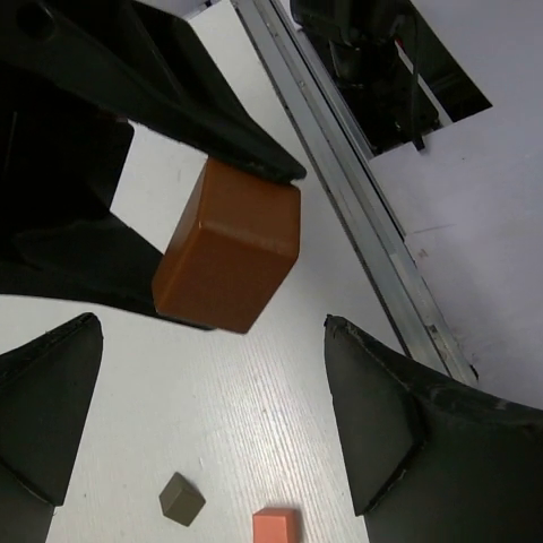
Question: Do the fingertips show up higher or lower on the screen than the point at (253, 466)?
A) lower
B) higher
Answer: B

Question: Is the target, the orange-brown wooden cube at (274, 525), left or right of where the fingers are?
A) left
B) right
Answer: B

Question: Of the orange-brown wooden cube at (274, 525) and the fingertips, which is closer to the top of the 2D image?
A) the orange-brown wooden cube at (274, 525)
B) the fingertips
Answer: B

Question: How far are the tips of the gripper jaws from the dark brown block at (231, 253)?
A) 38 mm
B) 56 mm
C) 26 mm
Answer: A

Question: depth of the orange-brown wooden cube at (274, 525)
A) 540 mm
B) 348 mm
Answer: B

